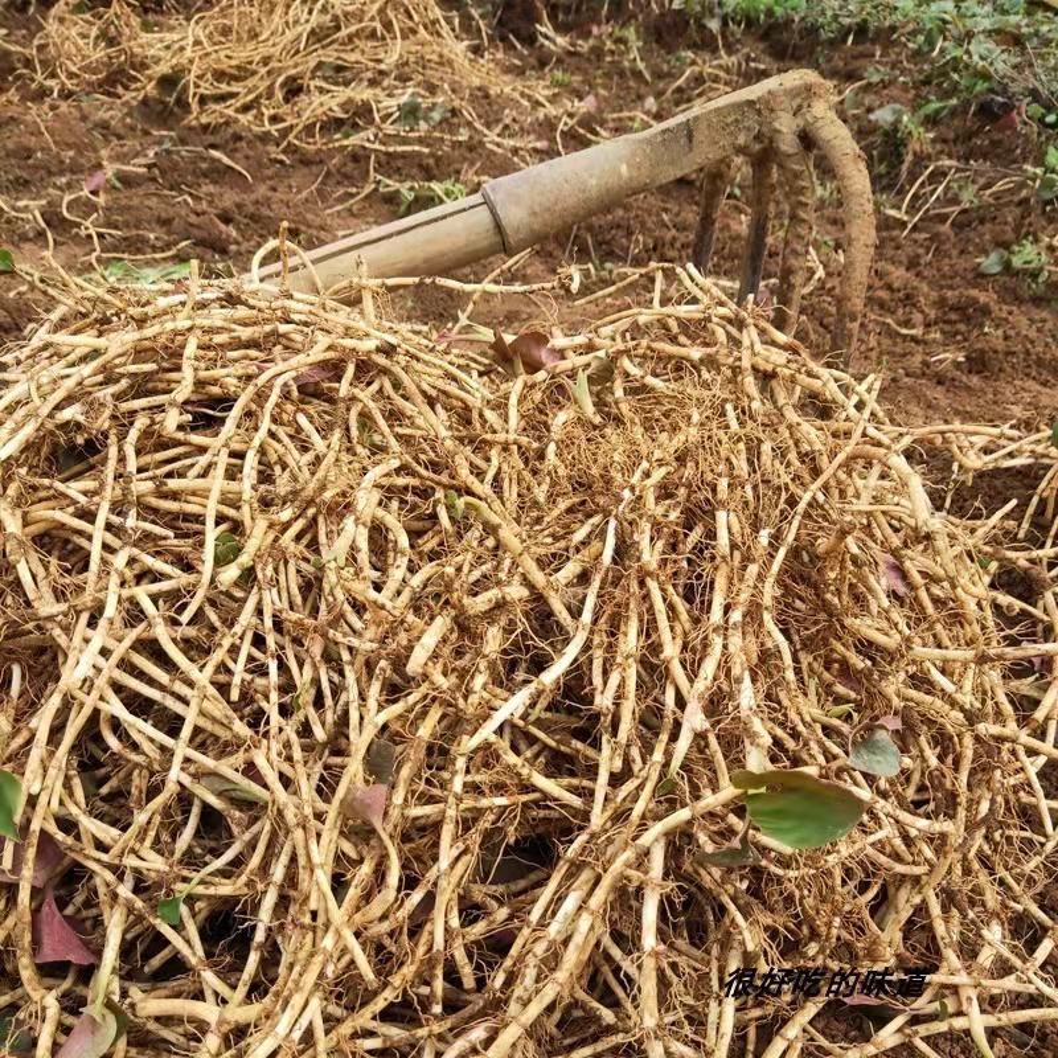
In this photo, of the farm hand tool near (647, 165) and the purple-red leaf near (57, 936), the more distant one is the farm hand tool.
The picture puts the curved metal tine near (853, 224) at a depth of 1.063 metres.
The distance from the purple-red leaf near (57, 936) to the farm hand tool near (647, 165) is 0.655 metres.
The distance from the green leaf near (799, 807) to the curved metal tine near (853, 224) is 0.489 metres.
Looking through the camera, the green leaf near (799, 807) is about 0.724 metres away.
